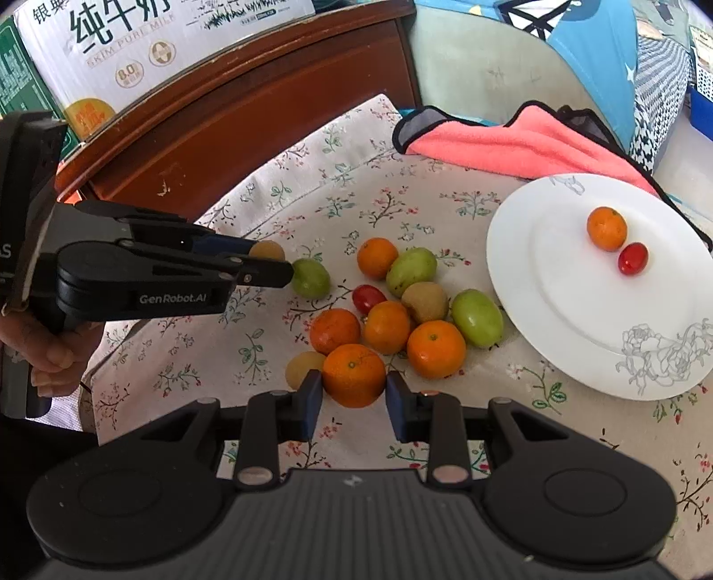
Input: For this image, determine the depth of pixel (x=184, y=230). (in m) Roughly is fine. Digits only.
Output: 0.20
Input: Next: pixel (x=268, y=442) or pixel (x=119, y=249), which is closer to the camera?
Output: pixel (x=268, y=442)
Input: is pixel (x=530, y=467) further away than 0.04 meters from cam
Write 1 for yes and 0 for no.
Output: 1
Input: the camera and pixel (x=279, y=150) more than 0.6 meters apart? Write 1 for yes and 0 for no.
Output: 0
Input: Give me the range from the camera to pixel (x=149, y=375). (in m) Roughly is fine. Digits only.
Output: 0.25
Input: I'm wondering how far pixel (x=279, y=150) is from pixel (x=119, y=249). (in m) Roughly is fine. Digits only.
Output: 0.27
